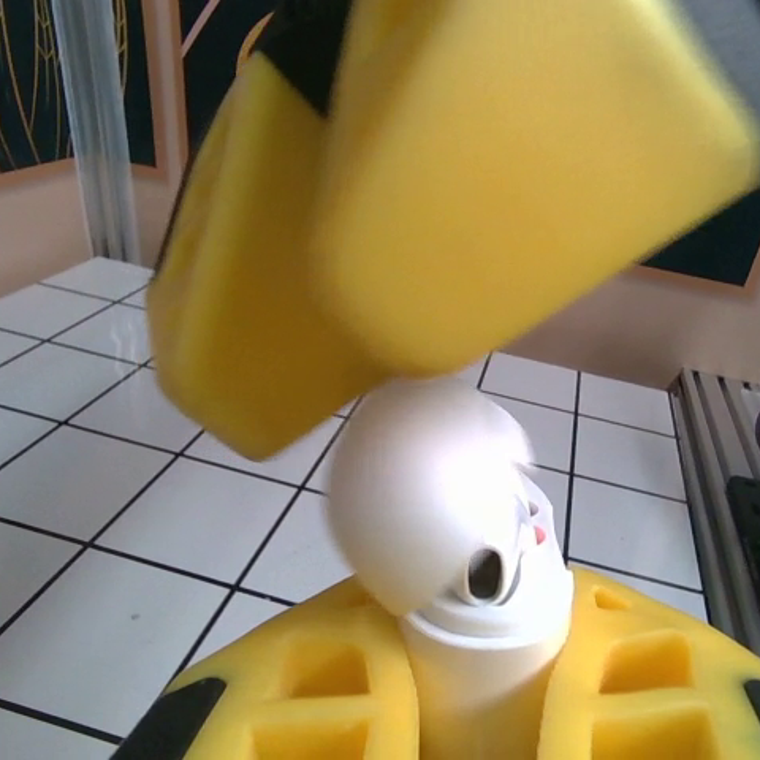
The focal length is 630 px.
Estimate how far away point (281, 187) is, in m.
0.09
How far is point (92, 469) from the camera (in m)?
0.45
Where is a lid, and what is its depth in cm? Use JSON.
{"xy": [431, 459], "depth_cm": 6.4}
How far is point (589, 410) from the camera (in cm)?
62.8
